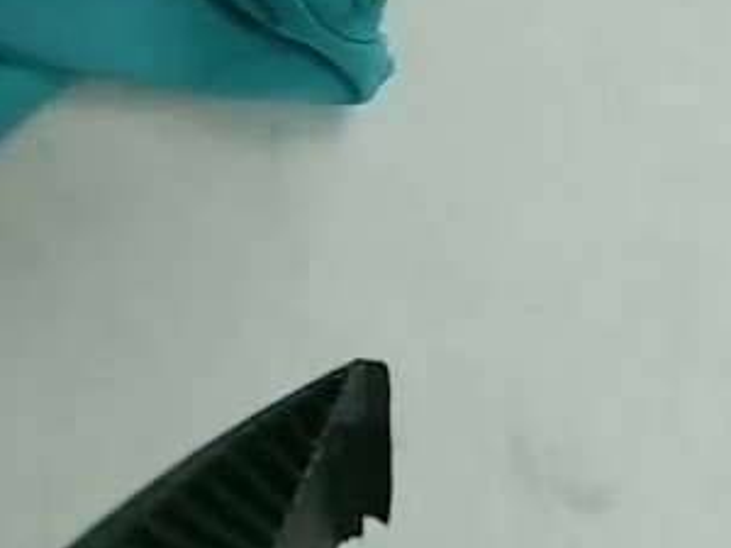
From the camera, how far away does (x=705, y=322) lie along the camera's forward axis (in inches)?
11.63

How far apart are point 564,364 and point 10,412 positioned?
0.455 ft

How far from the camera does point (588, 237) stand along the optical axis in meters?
0.30

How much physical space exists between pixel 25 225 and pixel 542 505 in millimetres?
148

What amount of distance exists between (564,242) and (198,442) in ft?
0.36

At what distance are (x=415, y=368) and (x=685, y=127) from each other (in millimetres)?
106

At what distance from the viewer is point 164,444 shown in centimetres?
27.5

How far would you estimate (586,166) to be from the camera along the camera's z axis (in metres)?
0.30

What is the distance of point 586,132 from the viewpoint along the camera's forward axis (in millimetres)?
305

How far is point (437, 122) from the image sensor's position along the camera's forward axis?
0.986ft

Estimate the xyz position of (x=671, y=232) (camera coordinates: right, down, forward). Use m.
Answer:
(0.085, -0.011, 0.300)

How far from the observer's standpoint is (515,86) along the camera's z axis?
0.30m

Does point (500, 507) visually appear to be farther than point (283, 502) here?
Yes

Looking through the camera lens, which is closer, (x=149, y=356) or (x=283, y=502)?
(x=283, y=502)

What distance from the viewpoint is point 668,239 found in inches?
11.81

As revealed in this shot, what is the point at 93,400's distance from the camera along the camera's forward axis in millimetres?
276

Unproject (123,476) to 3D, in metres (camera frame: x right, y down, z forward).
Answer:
(-0.058, 0.049, 0.273)

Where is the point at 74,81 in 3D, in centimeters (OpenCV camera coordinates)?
(-7.6, -5.0, 29.2)

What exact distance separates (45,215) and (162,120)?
3.8cm
